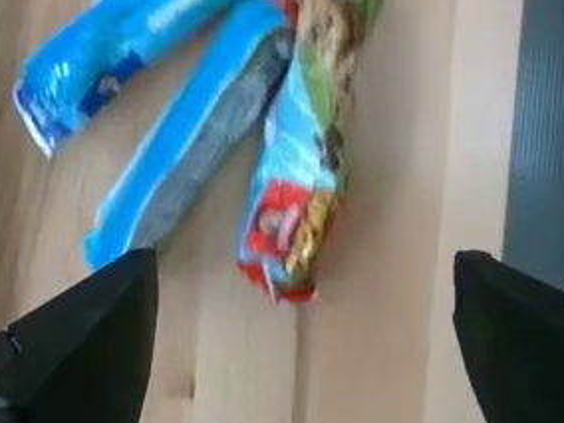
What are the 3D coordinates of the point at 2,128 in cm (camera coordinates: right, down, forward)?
(-10.9, -3.2, 24.4)

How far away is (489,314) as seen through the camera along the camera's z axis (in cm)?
9.4

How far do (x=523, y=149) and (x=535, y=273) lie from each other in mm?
45

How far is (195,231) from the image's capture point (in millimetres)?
245

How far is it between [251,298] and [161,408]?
2.21 inches

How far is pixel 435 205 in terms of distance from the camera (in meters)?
0.24

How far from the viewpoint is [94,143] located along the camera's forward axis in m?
0.24

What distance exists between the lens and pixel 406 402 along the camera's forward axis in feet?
0.82

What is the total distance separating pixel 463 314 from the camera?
0.345 ft

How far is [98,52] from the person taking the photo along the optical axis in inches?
8.58

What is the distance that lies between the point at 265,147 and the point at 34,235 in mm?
98

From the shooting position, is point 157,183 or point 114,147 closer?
point 157,183

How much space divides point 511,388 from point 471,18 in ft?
0.57

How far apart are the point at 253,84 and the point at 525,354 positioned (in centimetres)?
15.3

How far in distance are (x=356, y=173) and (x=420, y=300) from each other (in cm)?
5.3

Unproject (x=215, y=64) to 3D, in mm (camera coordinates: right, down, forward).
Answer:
(-23, -50, 214)

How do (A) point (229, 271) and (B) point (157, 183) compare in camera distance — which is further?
(A) point (229, 271)

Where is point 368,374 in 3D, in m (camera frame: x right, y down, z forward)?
(0.032, 0.061, 0.249)

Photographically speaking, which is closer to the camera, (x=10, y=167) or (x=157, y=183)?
(x=157, y=183)

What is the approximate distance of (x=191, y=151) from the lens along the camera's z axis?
0.714 ft

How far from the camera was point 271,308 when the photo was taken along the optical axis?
247 millimetres
